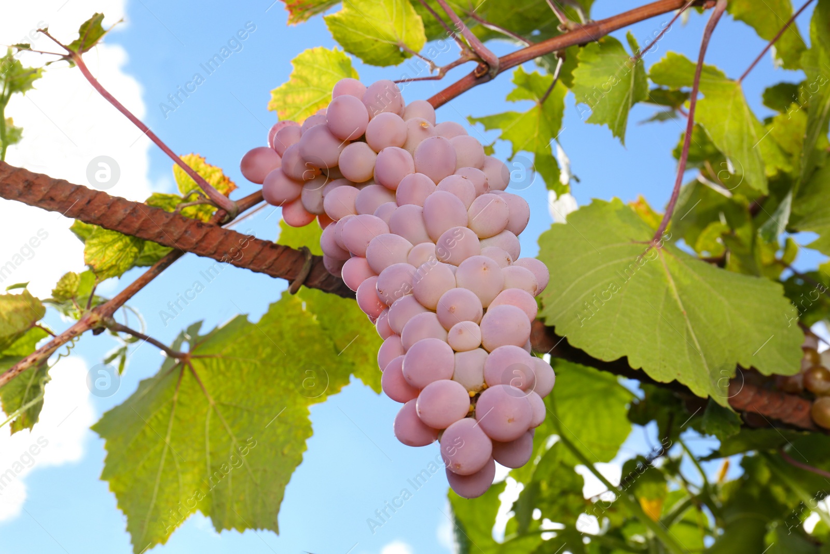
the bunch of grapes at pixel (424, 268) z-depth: 33 cm.
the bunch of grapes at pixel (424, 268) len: 18 cm.
